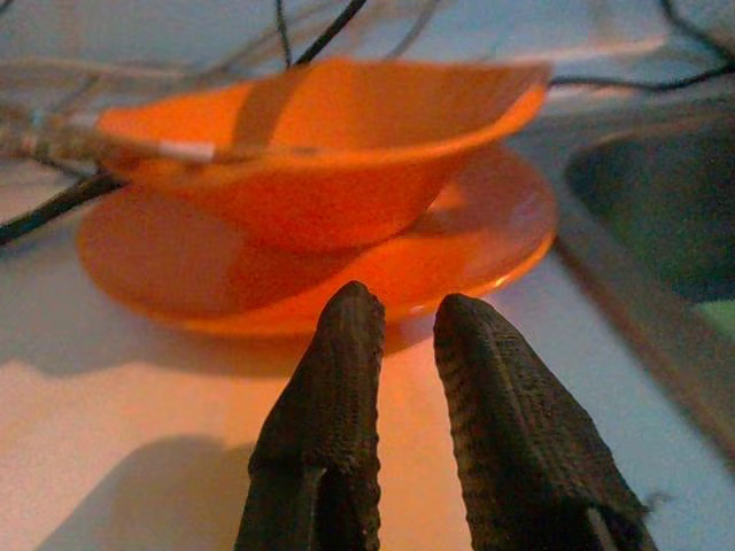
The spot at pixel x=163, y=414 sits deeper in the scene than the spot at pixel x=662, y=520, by 0.043 m.
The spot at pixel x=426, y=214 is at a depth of 0.217 m.
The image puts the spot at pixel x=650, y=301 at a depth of 0.175 m.
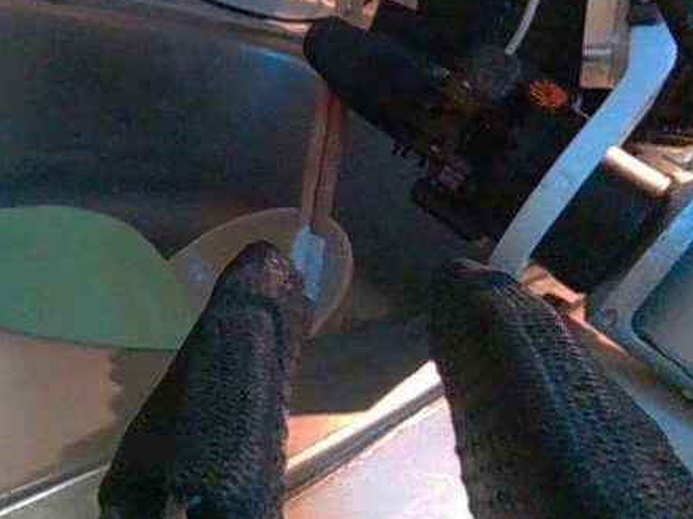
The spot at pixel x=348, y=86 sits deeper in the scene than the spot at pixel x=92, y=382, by 0.070 m.
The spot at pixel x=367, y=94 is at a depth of 0.203 m.
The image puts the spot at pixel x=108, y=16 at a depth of 0.470 m.
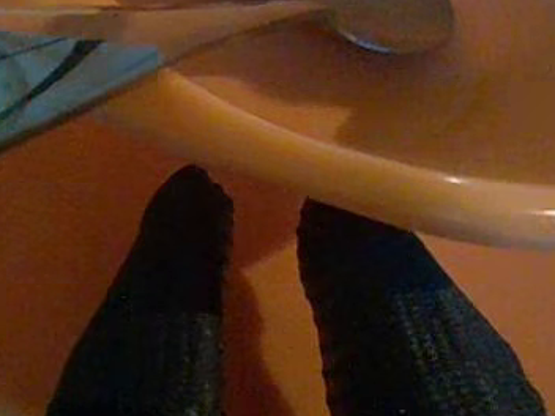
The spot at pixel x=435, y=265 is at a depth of 0.073 m.
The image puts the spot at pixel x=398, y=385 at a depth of 0.065 m.
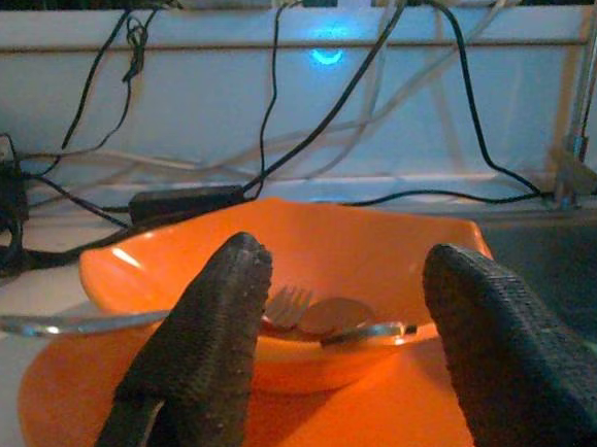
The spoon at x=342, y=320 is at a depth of 0.257 m.
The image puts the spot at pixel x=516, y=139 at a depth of 0.544 m.
